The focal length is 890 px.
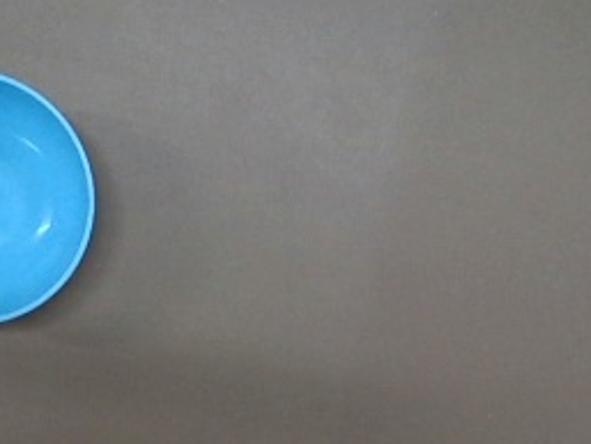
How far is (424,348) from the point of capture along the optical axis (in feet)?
1.795

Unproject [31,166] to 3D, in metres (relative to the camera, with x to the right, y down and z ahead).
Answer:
(-0.152, -0.031, 0.506)

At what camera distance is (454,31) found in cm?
54.4

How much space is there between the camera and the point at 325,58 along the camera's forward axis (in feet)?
1.761

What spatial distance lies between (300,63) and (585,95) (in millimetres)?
170

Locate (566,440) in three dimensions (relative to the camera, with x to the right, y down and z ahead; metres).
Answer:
(0.168, 0.137, 0.558)

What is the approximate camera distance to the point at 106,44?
0.523 m

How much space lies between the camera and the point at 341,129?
539 mm

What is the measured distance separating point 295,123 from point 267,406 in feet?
0.558

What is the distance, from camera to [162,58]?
527 millimetres

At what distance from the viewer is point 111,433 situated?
52.8 cm

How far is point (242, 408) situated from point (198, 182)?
0.139 metres

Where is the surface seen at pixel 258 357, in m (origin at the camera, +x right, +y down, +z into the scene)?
(-0.023, 0.083, 0.537)

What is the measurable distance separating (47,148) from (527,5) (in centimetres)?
28.9

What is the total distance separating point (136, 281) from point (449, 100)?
21.3cm

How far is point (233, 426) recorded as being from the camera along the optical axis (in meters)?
0.536

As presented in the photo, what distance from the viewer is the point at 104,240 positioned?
52.5 cm

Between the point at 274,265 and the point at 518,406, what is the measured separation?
6.88 inches
